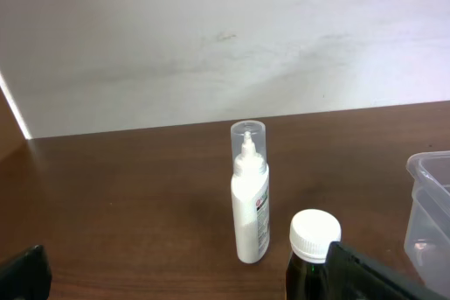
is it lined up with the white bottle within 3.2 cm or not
No
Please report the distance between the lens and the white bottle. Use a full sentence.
Seen from the camera, the white bottle lies at a depth of 24.5 cm.
